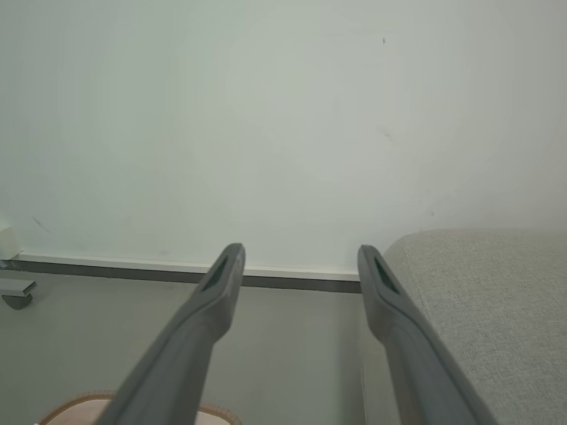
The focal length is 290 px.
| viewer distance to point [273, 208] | 69.8 centimetres |
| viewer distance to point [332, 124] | 59.2 centimetres |
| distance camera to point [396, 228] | 67.3 centimetres |
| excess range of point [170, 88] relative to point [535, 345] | 39.9 centimetres |
